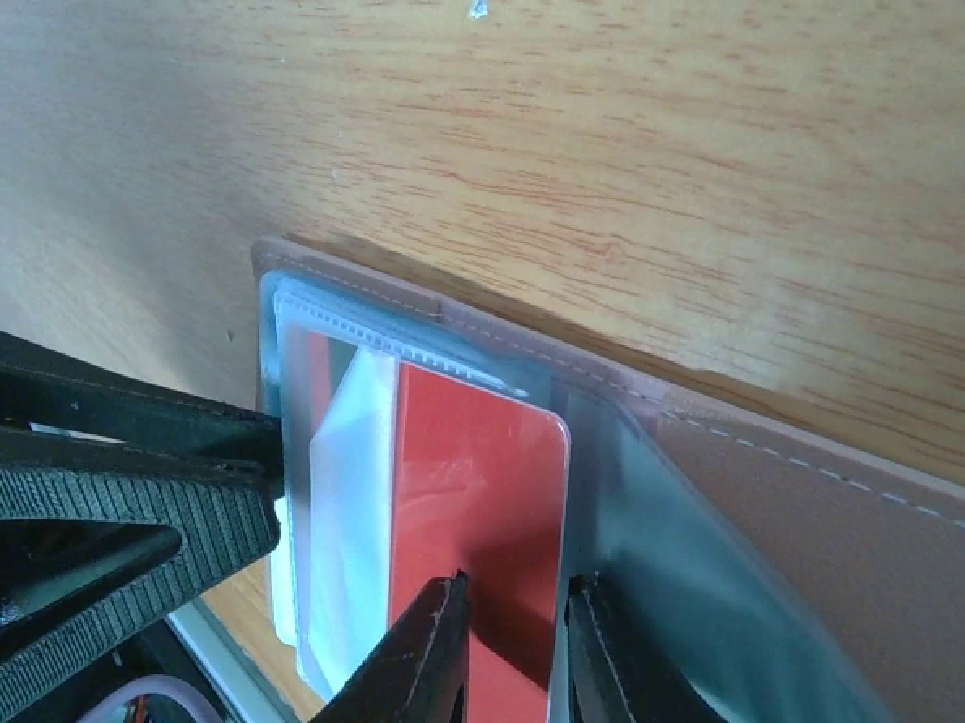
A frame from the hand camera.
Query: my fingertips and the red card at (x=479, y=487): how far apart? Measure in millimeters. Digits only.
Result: 21
